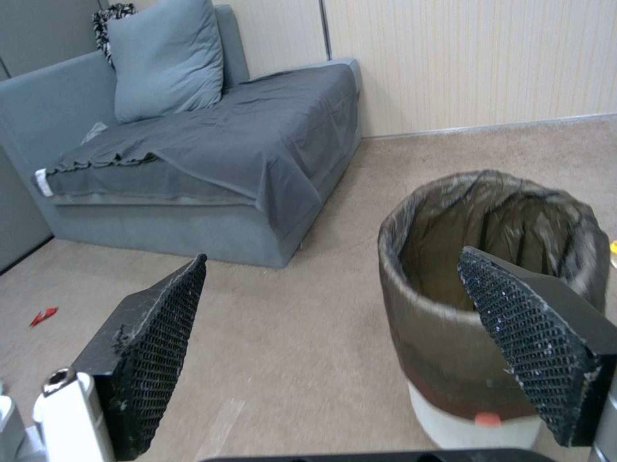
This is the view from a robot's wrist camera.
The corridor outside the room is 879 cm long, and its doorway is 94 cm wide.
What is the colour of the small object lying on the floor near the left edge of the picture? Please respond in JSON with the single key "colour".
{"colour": "red"}
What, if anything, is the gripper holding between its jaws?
The gripper is not holding anything.
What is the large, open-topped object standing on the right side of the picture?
It is a waste bin with a dark liner.
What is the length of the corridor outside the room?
The corridor outside the room is 879 cm long.
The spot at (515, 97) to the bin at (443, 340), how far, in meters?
1.18 metres
